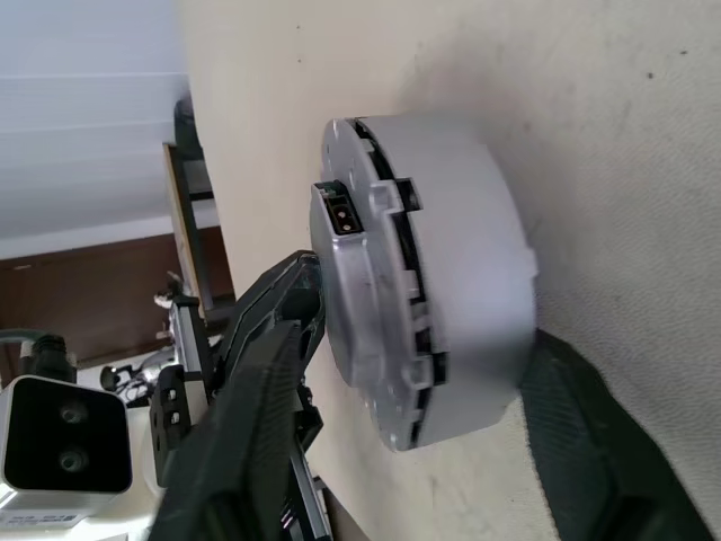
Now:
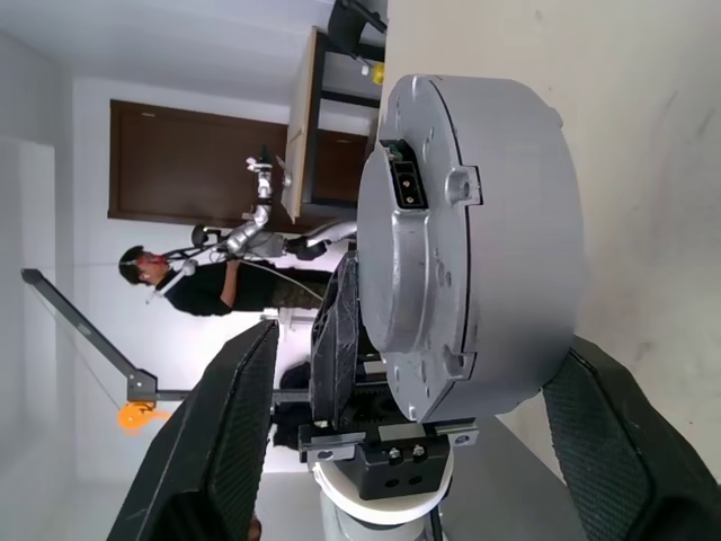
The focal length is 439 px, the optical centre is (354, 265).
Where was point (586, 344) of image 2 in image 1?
on the gripper
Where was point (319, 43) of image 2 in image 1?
[174, 156]
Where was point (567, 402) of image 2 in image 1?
on the gripper
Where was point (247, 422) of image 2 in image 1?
on the gripper
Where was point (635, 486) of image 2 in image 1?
on the gripper
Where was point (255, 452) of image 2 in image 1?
on the gripper
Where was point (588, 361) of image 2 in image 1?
on the gripper
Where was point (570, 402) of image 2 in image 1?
on the gripper
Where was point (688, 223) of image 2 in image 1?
hidden
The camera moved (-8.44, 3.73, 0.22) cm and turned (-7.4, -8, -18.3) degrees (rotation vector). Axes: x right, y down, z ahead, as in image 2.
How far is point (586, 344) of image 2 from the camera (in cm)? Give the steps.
In image 1: it moves with the camera, so can't triangulate
Estimated depth ≈ 8.2 cm
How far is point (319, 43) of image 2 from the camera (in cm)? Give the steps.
In image 1: (174, 156)
Lens distortion: small
Corrected for the turn = (174, 156) rotated by (7.4, 8, 18.3) degrees = (286, 57)
Disparity in x = 286 − 319 = -33 px
Pixels from centre = 286 − 354 = -68 px
Depth = (focal length × move right − pixels from centre × move ahead) ÷ disparity = (439 × (-8.44) − (-68) × 0.22) ÷ (-33) = (-3705.16 − (-14.96)) ÷ (-33) = -3690.2 ÷ (-33) = 111.8 cm
